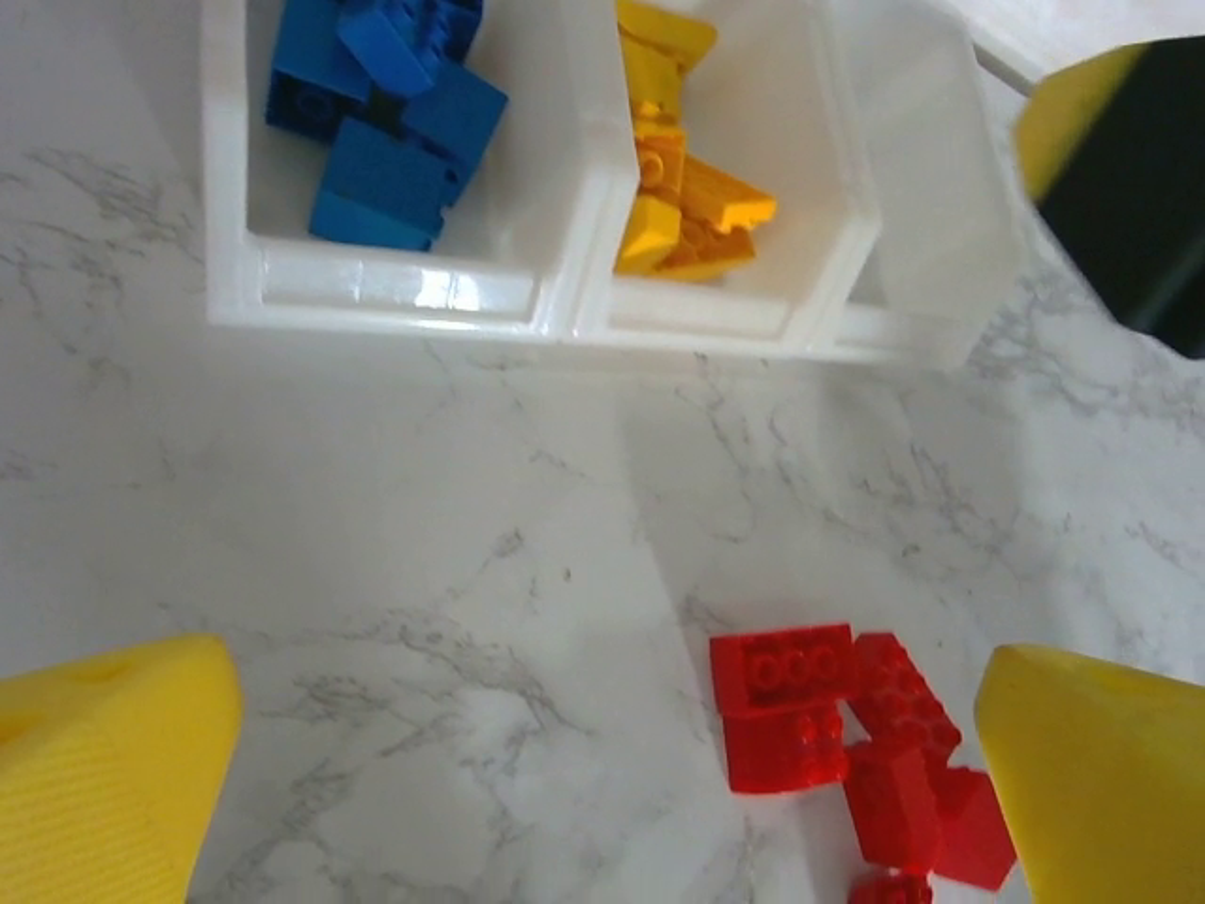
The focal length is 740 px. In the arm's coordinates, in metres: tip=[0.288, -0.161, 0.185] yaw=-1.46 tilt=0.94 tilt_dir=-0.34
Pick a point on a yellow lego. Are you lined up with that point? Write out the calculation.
Yellow lego: pixel (705, 255)
Going straight down, the gripper lands at: (338, 672)
Offset right in the image ≈ 0.135 m
Offset up in the image ≈ 0.183 m
Image right, in the arm's axes = (cos(yaw), sin(yaw)) = (cos(-1.46), sin(-1.46)) = (0.111, -0.994)
Image up, in the arm's axes = (-sin(yaw), cos(yaw)) = (0.994, 0.111)
Move = offset right × image right + offset up × image up = 0.135 × (0.111, -0.994) + 0.183 × (0.994, 0.111) = (0.197, -0.114) m
Target = tip + move = (0.288, -0.161) + (0.197, -0.114) = (0.485, -0.275) m
Distance to move = √(0.197² + (-0.114)²) = 0.228 m
Lined up (within 0.02 m)? 0.228 ≥ 0.02, so no
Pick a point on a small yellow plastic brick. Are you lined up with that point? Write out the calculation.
Small yellow plastic brick: pixel (718, 198)
Going straight down, the gripper lands at: (338, 672)
Offset right in the image ≈ 0.124 m
Offset up in the image ≈ 0.193 m
Image right, in the arm's axes = (cos(yaw), sin(yaw)) = (cos(-1.46), sin(-1.46)) = (0.111, -0.994)
Image up, in the arm's axes = (-sin(yaw), cos(yaw)) = (0.994, 0.111)
Move = offset right × image right + offset up × image up = 0.124 × (0.111, -0.994) + 0.193 × (0.994, 0.111) = (0.206, -0.102) m
Target = tip + move = (0.288, -0.161) + (0.206, -0.102) = (0.494, -0.263) m
Distance to move = √(0.206² + (-0.102)²) = 0.230 m
Lined up (within 0.02 m)? 0.230 ≥ 0.02, so no
